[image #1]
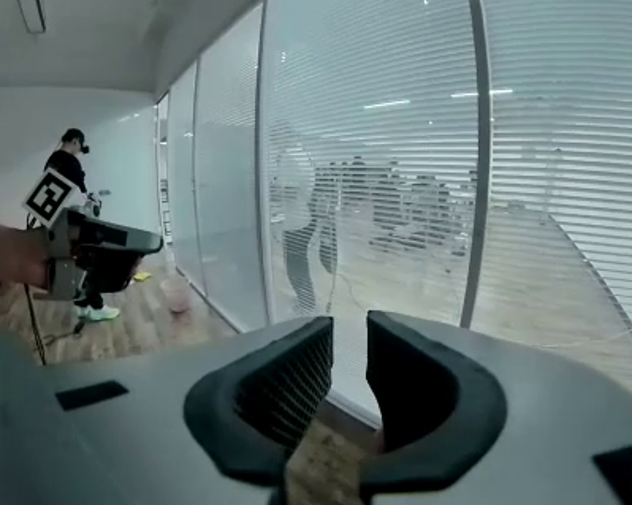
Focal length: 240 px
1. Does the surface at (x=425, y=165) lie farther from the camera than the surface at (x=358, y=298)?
nope
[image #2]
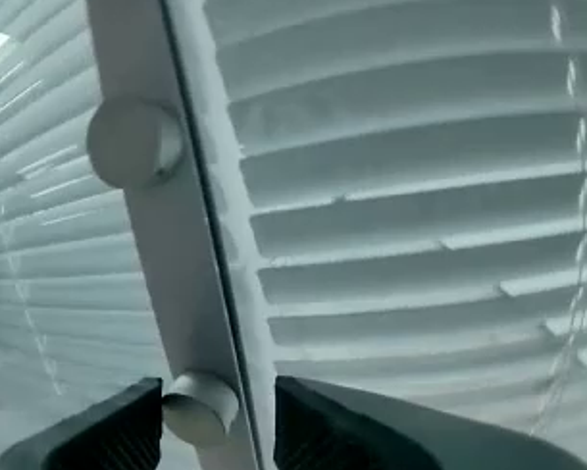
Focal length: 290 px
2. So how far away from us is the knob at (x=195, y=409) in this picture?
about 97 mm
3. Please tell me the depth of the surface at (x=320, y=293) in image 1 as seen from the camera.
about 1267 mm
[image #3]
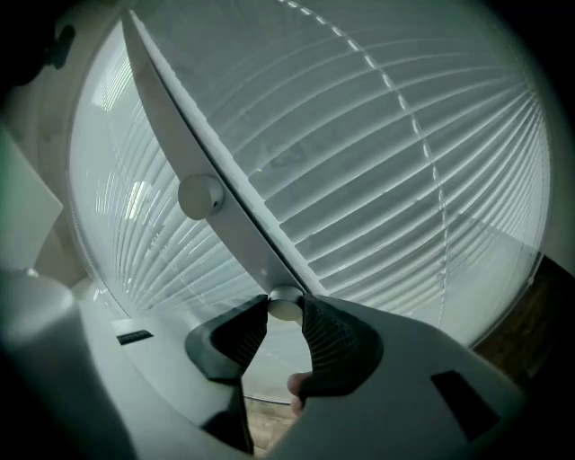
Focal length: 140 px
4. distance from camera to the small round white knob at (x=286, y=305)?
about 99 mm
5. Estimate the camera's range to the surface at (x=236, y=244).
about 101 mm
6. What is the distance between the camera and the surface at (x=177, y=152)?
about 90 mm
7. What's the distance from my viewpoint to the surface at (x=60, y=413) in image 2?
about 176 mm
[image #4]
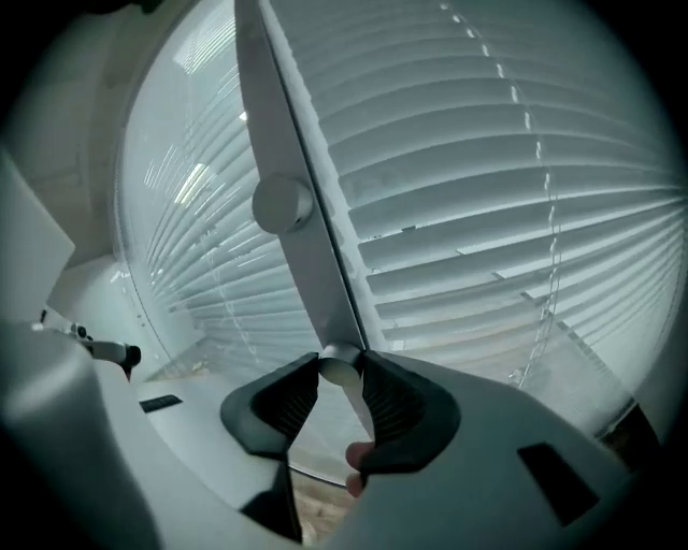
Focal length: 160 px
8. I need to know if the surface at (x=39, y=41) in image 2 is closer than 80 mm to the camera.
nope
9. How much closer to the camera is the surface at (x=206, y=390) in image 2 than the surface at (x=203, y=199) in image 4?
39 mm
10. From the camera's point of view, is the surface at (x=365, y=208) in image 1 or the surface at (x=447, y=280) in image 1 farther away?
the surface at (x=365, y=208) in image 1
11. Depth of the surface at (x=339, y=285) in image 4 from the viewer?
about 102 mm
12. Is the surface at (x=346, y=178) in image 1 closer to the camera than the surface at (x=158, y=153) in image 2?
nope
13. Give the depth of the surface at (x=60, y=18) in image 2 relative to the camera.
about 101 mm
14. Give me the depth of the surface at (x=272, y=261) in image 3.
about 102 mm
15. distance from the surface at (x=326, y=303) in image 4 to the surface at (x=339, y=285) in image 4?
about 16 mm
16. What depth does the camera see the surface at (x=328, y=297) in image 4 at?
about 105 mm
